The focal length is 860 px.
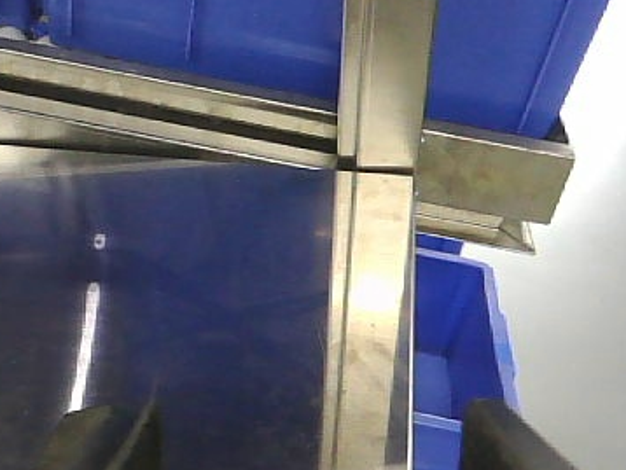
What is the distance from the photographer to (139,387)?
467 millimetres

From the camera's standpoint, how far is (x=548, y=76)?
0.727 metres

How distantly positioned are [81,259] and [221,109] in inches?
8.27

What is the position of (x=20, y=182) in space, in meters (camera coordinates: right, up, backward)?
(-0.217, 0.039, -0.641)

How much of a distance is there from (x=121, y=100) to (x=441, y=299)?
76.0 centimetres

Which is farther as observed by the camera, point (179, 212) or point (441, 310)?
point (441, 310)

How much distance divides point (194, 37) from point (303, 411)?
393 mm

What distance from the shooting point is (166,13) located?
0.723m

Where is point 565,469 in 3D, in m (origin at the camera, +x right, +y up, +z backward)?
(0.029, -0.027, -0.098)

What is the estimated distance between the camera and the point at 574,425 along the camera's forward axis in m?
1.587

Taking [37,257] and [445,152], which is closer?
[37,257]

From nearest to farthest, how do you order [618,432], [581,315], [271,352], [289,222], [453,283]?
1. [271,352]
2. [289,222]
3. [453,283]
4. [618,432]
5. [581,315]

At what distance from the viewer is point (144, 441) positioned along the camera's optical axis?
0.107 meters

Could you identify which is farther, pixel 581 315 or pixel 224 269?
pixel 581 315

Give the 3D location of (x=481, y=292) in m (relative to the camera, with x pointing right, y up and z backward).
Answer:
(0.255, -0.087, -1.302)

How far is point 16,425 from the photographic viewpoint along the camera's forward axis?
1.443 feet

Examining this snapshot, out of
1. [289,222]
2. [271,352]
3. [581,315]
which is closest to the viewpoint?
[271,352]

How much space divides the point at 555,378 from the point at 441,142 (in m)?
1.098

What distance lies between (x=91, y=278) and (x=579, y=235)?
68.58 inches

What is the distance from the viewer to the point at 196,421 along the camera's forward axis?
446mm

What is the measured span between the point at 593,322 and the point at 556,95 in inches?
47.33

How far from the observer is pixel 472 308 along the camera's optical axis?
52.10 inches

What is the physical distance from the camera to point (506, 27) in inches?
27.80
